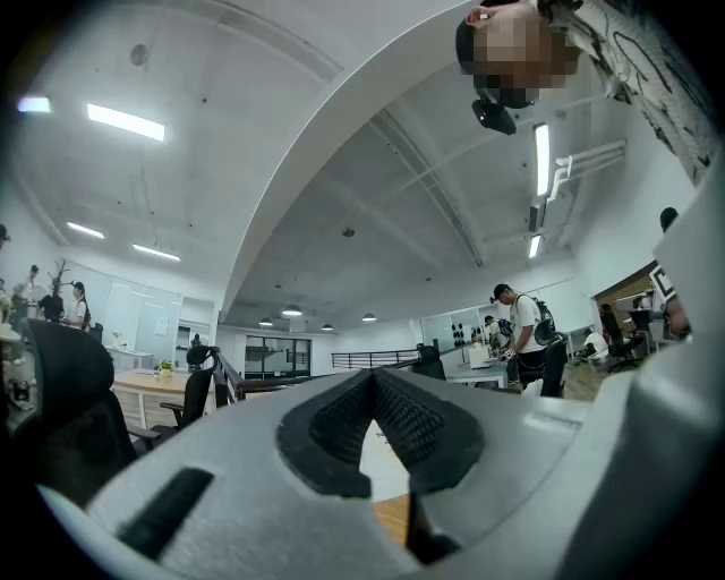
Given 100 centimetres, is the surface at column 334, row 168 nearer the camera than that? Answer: no
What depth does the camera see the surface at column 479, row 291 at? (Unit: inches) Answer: 212.3 inches
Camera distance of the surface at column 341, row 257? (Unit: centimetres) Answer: 453.3 centimetres
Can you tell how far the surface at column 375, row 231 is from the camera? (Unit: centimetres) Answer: 371.1 centimetres
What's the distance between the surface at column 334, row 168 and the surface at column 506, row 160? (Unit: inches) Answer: 110.5 inches
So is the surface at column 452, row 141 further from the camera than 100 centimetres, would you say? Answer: yes
